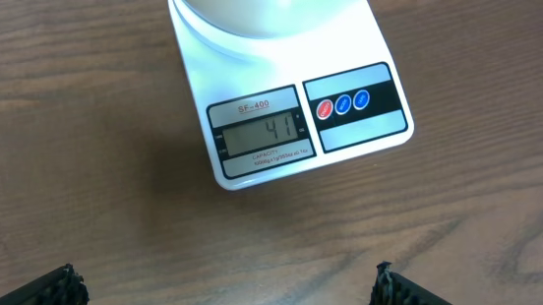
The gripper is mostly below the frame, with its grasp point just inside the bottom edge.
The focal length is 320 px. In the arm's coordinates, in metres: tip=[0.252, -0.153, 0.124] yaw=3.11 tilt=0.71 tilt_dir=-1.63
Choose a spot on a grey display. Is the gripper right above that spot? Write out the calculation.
Grey display: at (262, 133)
Going straight down, the gripper lands at: (224, 273)
Offset right in the image: about 0.025 m
Offset up in the image: about 0.096 m
Image right, in the arm's axes = (cos(yaw), sin(yaw)) = (cos(3.11), sin(3.11)) = (-1.000, 0.032)
Image up, in the arm's axes = (-sin(yaw), cos(yaw)) = (-0.032, -1.000)
Move = offset right * image right + offset up * image up = 0.025 * (-1.000, 0.032) + 0.096 * (-0.032, -1.000) = (-0.028, -0.095) m
New position = tip + move = (0.252, -0.153) + (-0.028, -0.095) = (0.224, -0.248) m
Distance to move = sqrt((-0.028)^2 + (-0.095)^2) = 0.099 m
Lined up (within 0.02 m)? 0.099 >= 0.02, so no
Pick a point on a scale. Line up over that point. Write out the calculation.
Scale: at (301, 102)
Going straight down, the gripper lands at: (224, 273)
Offset right in the image: about 0.053 m
Offset up in the image: about 0.119 m
Image right, in the arm's axes = (cos(yaw), sin(yaw)) = (cos(3.11), sin(3.11)) = (-1.000, 0.032)
Image up, in the arm's axes = (-sin(yaw), cos(yaw)) = (-0.032, -1.000)
Move = offset right * image right + offset up * image up = 0.053 * (-1.000, 0.032) + 0.119 * (-0.032, -1.000) = (-0.057, -0.117) m
New position = tip + move = (0.252, -0.153) + (-0.057, -0.117) = (0.195, -0.270) m
Distance to move = sqrt((-0.057)^2 + (-0.117)^2) = 0.130 m
Already lined up (within 0.02 m)? 0.130 >= 0.02, so no
